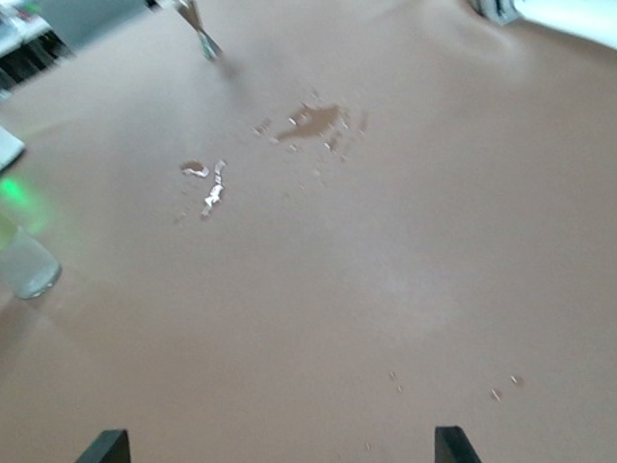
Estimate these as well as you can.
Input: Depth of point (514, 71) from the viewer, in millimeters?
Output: 643 mm
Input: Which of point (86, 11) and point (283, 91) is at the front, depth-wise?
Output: Point (283, 91)
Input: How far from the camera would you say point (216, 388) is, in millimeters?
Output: 482 mm
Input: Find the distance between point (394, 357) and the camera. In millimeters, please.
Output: 427 mm
